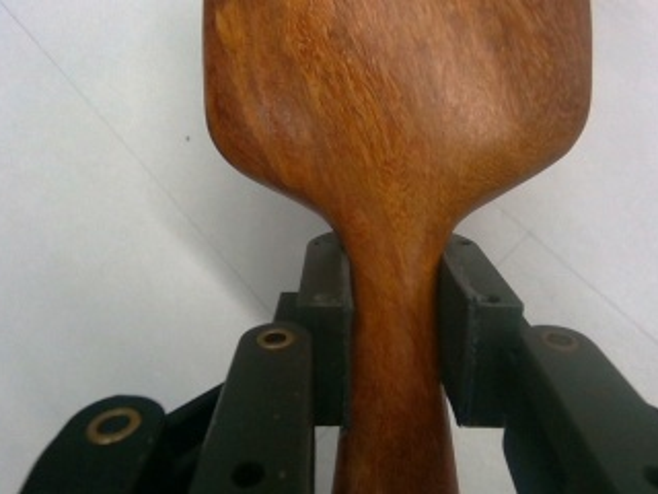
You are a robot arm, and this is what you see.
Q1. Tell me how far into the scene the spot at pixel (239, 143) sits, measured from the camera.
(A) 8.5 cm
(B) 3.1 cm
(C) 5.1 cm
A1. (A) 8.5 cm

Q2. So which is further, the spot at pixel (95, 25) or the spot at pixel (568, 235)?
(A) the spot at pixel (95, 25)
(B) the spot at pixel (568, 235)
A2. (A) the spot at pixel (95, 25)

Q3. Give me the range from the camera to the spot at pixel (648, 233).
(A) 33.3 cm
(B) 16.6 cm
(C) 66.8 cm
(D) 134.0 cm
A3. (B) 16.6 cm

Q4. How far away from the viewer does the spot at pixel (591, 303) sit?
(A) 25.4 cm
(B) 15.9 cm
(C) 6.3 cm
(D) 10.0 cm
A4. (B) 15.9 cm

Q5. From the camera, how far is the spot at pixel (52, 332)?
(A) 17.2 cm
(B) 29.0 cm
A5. (A) 17.2 cm

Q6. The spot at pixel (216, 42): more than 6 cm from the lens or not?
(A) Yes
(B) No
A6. (A) Yes

